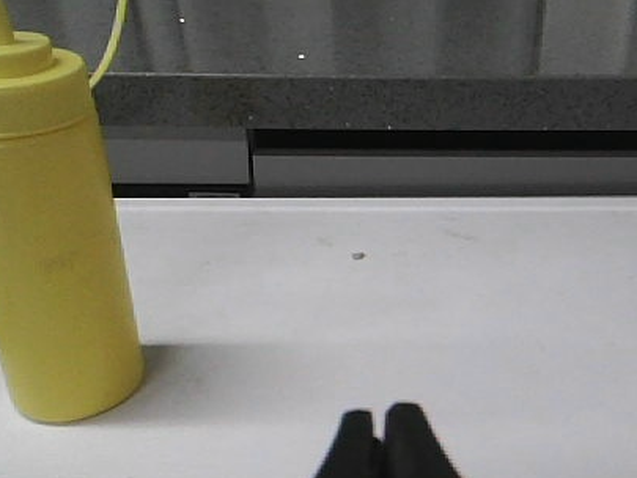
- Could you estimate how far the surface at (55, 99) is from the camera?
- Looks like 31.7 centimetres.
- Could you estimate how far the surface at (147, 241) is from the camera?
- Looks like 54.3 centimetres.
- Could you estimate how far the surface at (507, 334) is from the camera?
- Looks like 42.9 centimetres.
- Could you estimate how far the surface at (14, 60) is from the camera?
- Looks like 31.2 centimetres.
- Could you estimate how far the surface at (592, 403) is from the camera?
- Looks like 37.4 centimetres.
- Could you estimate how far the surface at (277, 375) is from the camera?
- Looks like 40.6 centimetres.
